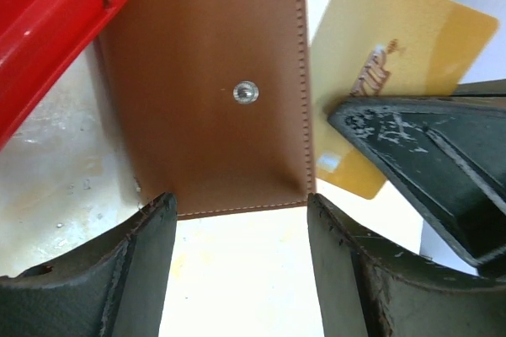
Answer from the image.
<question>Hey, is the gold card off to the left of your fingertips?</question>
<answer>Nope.</answer>
<question>From the camera's view, compared with the brown card holder at (x=206, y=33), is the gold card right or left?</question>
<answer>right</answer>
